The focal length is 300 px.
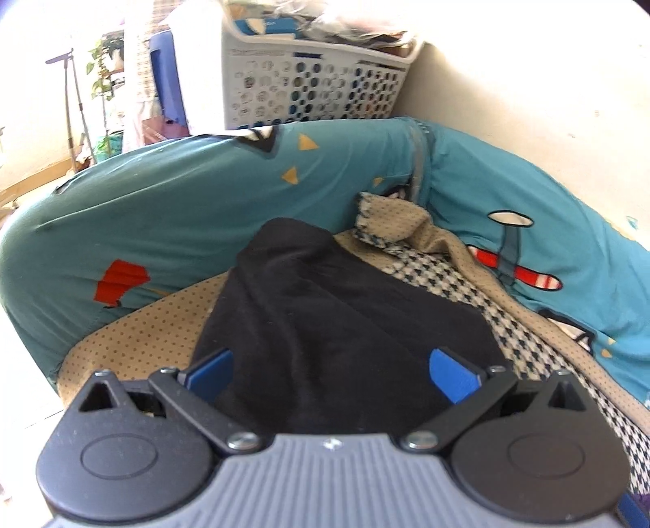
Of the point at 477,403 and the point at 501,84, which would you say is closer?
the point at 477,403

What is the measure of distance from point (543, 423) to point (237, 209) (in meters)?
0.29

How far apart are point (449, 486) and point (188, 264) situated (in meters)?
0.29

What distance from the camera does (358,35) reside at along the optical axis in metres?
0.33

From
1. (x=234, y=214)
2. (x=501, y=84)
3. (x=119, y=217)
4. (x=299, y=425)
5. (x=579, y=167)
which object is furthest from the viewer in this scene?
(x=501, y=84)

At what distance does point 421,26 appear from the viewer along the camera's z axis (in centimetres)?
42.0

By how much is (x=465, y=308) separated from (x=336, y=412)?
17.2 centimetres

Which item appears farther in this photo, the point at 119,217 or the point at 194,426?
the point at 119,217

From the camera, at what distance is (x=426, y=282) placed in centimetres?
38.8

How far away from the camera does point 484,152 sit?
394 millimetres

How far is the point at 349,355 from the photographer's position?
18.9 centimetres

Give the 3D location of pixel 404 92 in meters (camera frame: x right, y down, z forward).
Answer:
(0.148, -0.381, 0.520)

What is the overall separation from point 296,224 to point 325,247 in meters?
0.03

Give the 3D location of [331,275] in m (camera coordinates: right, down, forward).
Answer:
(-0.001, -0.002, 0.239)

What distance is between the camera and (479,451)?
51mm

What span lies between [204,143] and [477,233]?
39.0 centimetres

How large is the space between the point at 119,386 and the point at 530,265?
46.5 centimetres

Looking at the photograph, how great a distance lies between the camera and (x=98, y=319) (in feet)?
0.73

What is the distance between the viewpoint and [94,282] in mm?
207

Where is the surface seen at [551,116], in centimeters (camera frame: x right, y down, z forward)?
(35.1, -26.0, 33.6)

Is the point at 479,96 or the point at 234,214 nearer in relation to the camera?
the point at 234,214

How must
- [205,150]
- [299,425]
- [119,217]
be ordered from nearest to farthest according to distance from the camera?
[299,425] → [119,217] → [205,150]

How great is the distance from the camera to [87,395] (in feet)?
0.21
